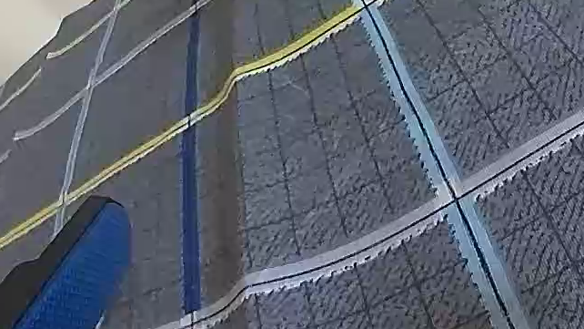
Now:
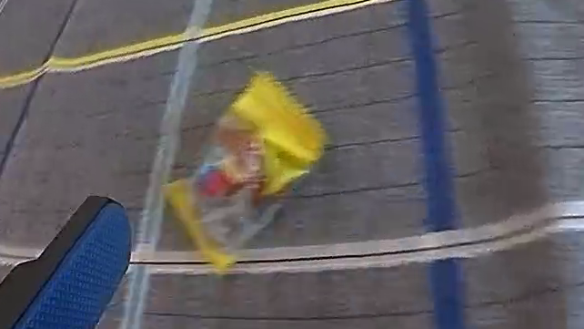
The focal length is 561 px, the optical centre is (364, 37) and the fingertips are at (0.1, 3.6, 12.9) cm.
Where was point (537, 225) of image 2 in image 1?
[238, 295]
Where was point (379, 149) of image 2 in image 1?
[160, 258]
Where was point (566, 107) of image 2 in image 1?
[268, 191]
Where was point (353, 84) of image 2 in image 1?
[149, 211]
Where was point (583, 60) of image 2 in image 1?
[288, 146]
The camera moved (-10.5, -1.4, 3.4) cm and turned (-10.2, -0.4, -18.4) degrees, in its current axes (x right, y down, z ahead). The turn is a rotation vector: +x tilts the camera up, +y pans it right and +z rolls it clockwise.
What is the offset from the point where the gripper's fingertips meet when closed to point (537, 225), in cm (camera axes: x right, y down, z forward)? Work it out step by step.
In image 1: (238, 295)
Lens distortion: too large to triangulate
Depth ~ 14.0 cm
Right of the camera ~ 4.7 cm
Down from the camera ~ 5.1 cm
From the fingertips = (right, down, depth) - fingertips = (4.7, 5.1, 14.0) - (0.1, 3.6, 12.9) = (4.6, 1.5, 1.1) cm
Between the fingers? maybe
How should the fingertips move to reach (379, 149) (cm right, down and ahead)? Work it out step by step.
In image 1: (160, 258)
Lens distortion: too large to triangulate
Depth ~ 18.1 cm
Right of the camera = (x - centre x) * depth / focal length = (379 - 364) * 18.1 / 561 = 0.5 cm
Down from the camera = (y - centre y) * depth / focal length = (149 - 37) * 18.1 / 561 = 3.6 cm
From the fingertips = (right, down, depth) - fingertips = (0.5, 3.6, 18.1) - (0.1, 3.6, 12.9) = (0.4, 0.0, 5.2) cm
Between the fingers? no
